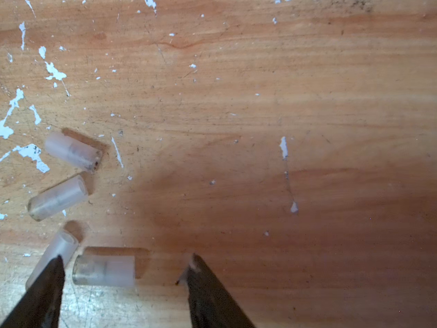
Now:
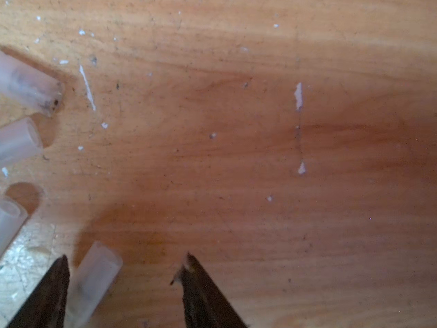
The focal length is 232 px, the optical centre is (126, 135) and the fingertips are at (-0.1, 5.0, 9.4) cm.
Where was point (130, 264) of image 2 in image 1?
[153, 285]
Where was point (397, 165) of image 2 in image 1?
[392, 202]
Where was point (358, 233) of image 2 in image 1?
[359, 266]
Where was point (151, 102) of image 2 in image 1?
[163, 159]
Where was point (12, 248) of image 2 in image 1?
[68, 268]
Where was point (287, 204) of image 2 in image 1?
[283, 239]
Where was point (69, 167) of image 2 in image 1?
[105, 208]
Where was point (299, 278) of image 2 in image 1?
[303, 306]
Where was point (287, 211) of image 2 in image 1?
[284, 245]
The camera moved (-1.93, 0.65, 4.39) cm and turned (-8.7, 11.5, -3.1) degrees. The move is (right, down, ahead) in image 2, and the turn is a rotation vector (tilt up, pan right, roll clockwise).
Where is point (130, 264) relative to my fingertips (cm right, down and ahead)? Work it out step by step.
In image 1: (153, 285)
Lens distortion: small
With the camera's turn undone = (153, 285) rotated by (8.7, -11.5, 3.1) degrees = (99, 239)
Disparity in x = 99 - 130 = -31 px
Pixels from centre = 99 - 126 = -27 px
Depth = (focal length * move right - pixels from centre * move ahead) / disparity = (232 * (-1.93) - (-27) * 4.39) / (-31) = (-447.76 - (-118.53)) / (-31) = -329.23 / (-31) = 10.6 cm
Right of the camera ~ 0.2 cm
Down from the camera ~ 5.5 cm
Offset = (right, down, depth) - fingertips = (0.2, 5.5, 10.6) - (-0.1, 5.0, 9.4) = (0.3, 0.5, 1.2) cm
Between the fingers? maybe
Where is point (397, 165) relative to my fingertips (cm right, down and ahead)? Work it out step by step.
In image 1: (392, 202)
Lens distortion: small
With the camera's turn undone = (392, 202) rotated by (8.7, -11.5, 3.1) degrees = (295, 167)
Disparity in x = 295 - 397 = -102 px
Pixels from centre = 295 - 126 = 169 px
Depth = (focal length * move right - pixels from centre * move ahead) / disparity = (232 * (-1.93) - 169 * 4.39) / (-102) = (-447.76 - 741.91) / (-102) = -1189.67 / (-102) = 11.7 cm
Right of the camera ~ 13.8 cm
Down from the camera ~ 1.4 cm
Offset = (right, down, depth) - fingertips = (13.8, 1.4, 11.7) - (-0.1, 5.0, 9.4) = (13.9, -3.6, 2.3) cm
Between the fingers? no
